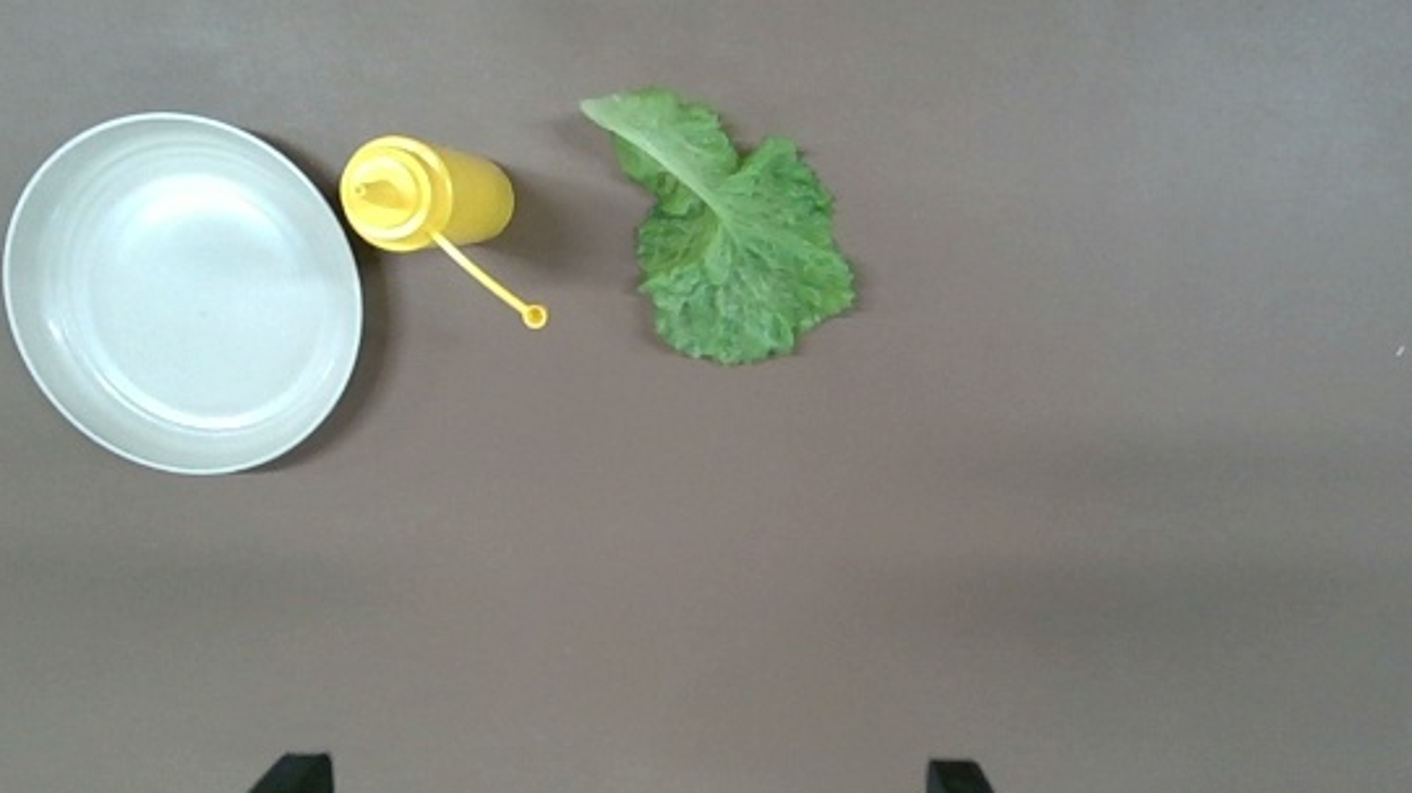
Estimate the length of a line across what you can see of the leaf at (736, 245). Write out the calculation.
Real span ~ 14.2 cm
Opposite edges: (690, 101), (771, 354)
Span in the image = sqrt((771 - 690)**2 + (354 - 101)**2) = 266 px
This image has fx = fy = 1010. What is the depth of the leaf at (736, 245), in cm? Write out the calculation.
Distance from the camera = focal length * real span / span in the image = 1010 * 14.2 / 266 = 53.9 cm
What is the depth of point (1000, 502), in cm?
58.8
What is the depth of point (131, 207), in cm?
55.4
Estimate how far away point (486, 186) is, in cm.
49.3
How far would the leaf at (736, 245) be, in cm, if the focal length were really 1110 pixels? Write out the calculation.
Distance from the camera = focal length * real span / span in the image = 1110 * 14.2 / 266 = 59.3 cm
